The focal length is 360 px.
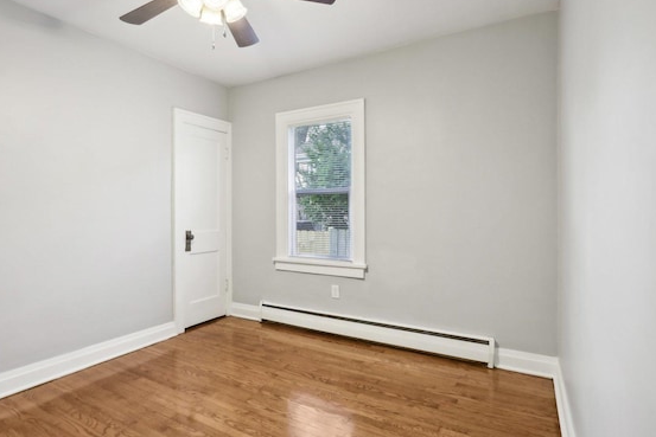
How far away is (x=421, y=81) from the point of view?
3191mm

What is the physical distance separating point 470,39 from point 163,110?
289 cm

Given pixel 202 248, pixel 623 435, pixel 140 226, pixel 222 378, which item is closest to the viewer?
pixel 623 435

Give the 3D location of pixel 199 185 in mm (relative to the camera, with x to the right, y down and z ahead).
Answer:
(-1422, -368, 3870)

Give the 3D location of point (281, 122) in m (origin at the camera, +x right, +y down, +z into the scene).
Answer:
(-0.52, -1.06, 3.91)

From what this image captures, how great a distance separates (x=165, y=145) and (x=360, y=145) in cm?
194

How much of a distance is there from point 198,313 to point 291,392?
5.96 ft

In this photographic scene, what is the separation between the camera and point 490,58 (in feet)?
9.61

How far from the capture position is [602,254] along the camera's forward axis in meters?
1.26

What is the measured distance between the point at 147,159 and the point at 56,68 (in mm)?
984

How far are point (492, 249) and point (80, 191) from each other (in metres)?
3.36

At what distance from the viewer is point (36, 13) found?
2.53m

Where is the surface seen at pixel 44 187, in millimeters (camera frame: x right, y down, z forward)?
(-2133, -232, 2569)

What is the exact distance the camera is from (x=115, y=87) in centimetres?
306

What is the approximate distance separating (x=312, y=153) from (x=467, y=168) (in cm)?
158

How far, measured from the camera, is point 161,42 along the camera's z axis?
10.1 ft

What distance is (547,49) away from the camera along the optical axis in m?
2.74

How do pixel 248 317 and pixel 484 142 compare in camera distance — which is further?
pixel 248 317

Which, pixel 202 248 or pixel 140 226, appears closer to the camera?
pixel 140 226

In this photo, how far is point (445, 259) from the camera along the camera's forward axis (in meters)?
3.11

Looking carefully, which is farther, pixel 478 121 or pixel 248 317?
pixel 248 317

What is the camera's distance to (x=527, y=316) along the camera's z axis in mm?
2821

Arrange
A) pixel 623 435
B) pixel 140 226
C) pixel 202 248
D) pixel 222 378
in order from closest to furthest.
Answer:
pixel 623 435 → pixel 222 378 → pixel 140 226 → pixel 202 248
